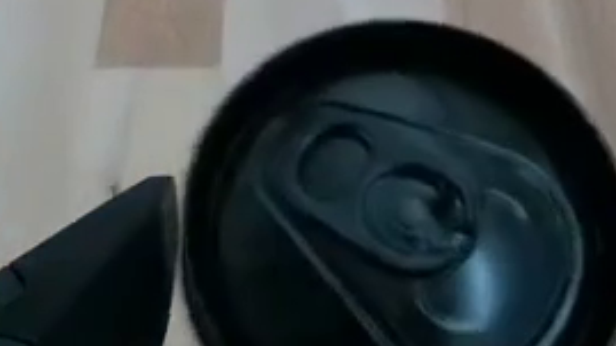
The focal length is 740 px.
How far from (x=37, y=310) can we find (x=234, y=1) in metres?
0.23

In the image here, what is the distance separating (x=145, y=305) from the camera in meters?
0.09

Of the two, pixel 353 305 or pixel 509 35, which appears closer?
pixel 353 305

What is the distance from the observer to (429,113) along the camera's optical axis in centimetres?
11.0

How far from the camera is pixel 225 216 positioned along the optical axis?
10.7 centimetres

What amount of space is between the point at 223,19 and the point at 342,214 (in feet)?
0.65

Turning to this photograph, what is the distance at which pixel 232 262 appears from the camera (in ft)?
0.35

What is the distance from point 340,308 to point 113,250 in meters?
0.03

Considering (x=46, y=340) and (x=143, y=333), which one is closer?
(x=46, y=340)

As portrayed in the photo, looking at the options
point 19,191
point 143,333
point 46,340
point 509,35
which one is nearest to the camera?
point 46,340

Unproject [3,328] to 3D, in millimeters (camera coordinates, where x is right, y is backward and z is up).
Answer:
(-26, -66, -13)

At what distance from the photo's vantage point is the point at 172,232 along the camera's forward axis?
10.0 cm

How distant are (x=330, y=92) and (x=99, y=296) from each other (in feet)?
0.15

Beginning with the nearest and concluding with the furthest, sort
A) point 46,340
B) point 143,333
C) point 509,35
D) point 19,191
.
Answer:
point 46,340 < point 143,333 < point 19,191 < point 509,35

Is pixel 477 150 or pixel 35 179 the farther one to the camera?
pixel 35 179

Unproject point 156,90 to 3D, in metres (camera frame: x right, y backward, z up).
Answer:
(-0.055, -0.272, 0.031)

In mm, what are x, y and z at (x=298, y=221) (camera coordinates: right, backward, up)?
(-1, -104, -6)

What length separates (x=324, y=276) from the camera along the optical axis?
0.334 ft

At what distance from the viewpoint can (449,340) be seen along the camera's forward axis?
0.10 m

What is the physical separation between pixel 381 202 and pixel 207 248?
2.5cm

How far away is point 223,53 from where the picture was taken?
0.28m

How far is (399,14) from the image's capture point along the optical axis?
0.944ft

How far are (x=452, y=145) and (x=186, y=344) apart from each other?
0.16 m
